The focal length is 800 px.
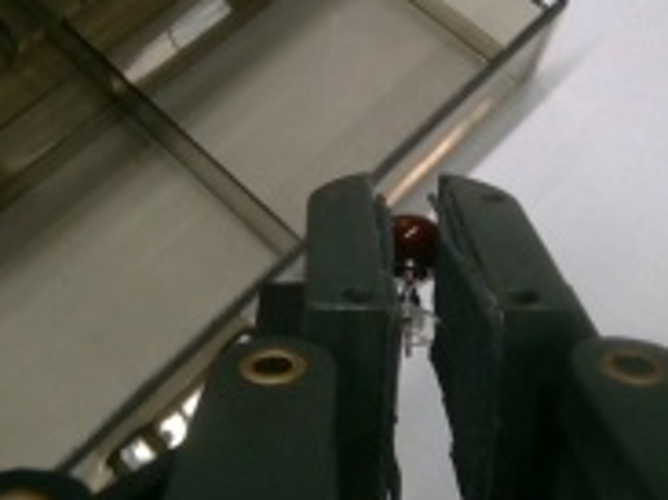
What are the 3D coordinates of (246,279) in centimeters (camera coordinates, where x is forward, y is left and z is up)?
(16.9, 1.9, -0.6)

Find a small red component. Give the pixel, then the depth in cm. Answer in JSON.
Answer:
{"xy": [417, 239], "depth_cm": 9.6}

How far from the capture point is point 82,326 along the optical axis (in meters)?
0.164

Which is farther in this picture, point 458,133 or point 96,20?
point 458,133

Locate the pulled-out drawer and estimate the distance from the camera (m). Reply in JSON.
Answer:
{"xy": [282, 107], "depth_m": 0.188}

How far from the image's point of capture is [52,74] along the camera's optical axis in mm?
159

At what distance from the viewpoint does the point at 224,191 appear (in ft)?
0.574

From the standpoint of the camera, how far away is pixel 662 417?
0.209 feet

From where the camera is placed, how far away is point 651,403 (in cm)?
6.5

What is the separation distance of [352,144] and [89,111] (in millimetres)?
60

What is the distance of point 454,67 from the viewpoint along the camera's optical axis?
19.3 centimetres

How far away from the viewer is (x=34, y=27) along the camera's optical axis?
5.69 inches

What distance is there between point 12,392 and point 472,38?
0.429ft

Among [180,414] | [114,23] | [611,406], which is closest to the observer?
[611,406]

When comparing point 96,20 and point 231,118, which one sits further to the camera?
point 231,118

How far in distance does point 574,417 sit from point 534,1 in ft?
0.395

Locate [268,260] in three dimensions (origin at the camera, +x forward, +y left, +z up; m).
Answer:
(0.171, 0.014, -0.002)

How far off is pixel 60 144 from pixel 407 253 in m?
0.110

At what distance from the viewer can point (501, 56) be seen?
0.159 m
